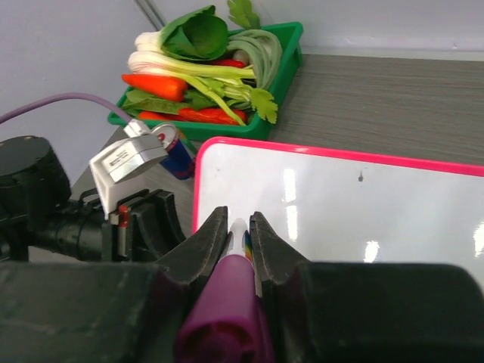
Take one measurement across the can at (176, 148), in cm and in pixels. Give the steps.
Physical span ≈ 8.3 cm
Edges: (169, 122), (184, 179)
Apparent span = √((184 − 169)² + (179 − 122)²) = 59 px
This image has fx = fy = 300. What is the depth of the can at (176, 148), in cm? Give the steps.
Depth = focal length × physical span ÷ apparent span = 300 × 8.3 ÷ 59 = 42.2 cm
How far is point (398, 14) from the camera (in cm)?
45.5
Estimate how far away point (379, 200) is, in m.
0.19
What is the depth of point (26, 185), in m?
0.24
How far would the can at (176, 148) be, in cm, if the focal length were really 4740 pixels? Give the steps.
Depth = focal length × physical span ÷ apparent span = 4740 × 8.3 ÷ 59 = 666.8 cm
